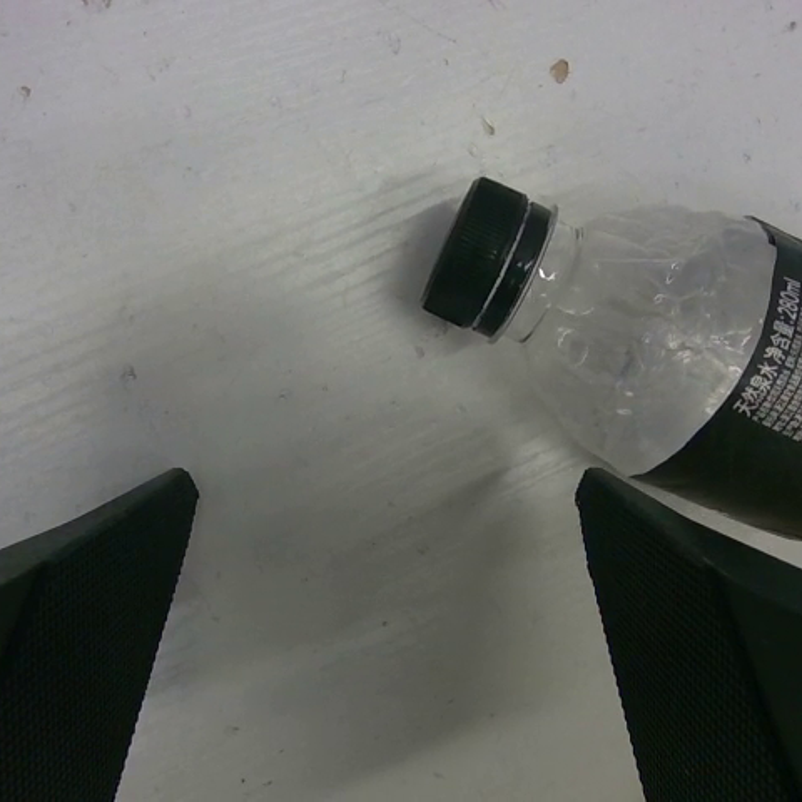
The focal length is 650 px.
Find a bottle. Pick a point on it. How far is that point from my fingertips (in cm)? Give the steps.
Where the fingertips would meet: at (377, 513), depth ≈ 14.8 cm
Bottle: at (730, 363), depth ≈ 12.3 cm
Forward = object depth - fingertip depth = 12.3 - 14.8 = -2.5 cm
Right of the fingertips ≈ 6.8 cm
Down from the fingertips ≈ -3.3 cm
Straight-line distance = √(forward² + right² + down²) = √((-2.5)² + 6.8² + (-3.3)²) = 8.0 cm
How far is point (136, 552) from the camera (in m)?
0.121
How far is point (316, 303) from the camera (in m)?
0.153
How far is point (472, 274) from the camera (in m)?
0.137
